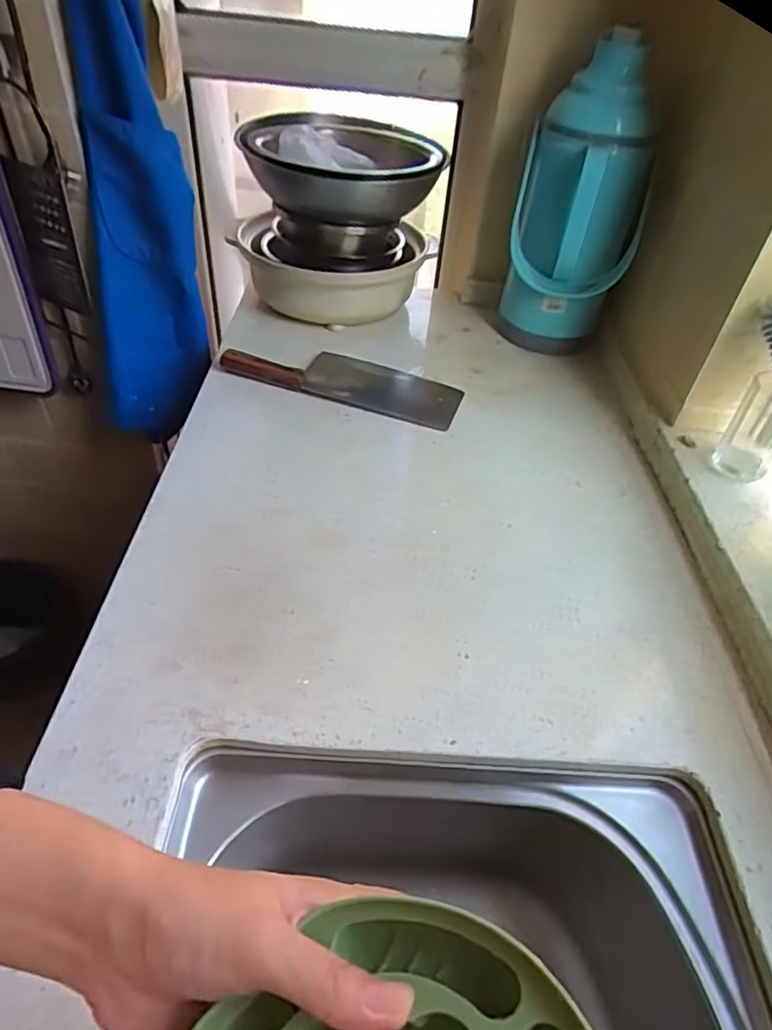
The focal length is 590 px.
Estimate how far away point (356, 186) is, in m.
0.846
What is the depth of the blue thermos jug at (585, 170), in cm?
83.5
